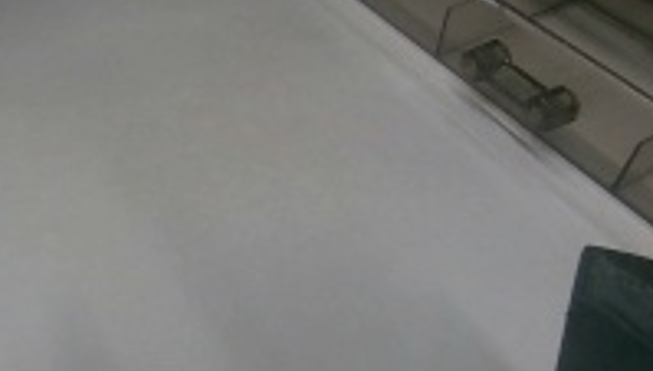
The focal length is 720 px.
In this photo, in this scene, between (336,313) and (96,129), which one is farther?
(96,129)

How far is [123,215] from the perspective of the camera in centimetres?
18.6

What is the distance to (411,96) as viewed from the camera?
0.235 metres

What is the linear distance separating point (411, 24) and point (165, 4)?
8.7 centimetres

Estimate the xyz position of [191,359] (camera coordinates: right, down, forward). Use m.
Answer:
(-0.031, 0.040, 0.158)

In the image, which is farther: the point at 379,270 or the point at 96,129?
the point at 96,129

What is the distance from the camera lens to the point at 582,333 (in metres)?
0.086

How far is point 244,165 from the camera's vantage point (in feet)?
0.671

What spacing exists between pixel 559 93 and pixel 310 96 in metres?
0.070

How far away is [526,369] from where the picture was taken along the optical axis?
168 mm

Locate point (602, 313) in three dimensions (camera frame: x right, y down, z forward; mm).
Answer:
(29, 14, 83)

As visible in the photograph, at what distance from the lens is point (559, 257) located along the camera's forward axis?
0.636ft

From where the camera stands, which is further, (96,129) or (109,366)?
(96,129)

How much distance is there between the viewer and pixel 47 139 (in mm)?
203

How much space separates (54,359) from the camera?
153 mm

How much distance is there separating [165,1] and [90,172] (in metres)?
0.091

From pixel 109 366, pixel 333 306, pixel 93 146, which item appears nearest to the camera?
pixel 109 366

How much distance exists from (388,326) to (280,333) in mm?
26

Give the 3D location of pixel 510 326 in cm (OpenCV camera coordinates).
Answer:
(4.2, 3.4, 17.7)

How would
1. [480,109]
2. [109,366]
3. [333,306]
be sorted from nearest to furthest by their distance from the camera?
[109,366] → [333,306] → [480,109]

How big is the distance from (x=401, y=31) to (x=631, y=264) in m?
0.186

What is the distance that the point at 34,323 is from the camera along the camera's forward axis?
159mm

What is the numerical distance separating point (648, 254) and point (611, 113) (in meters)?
0.037
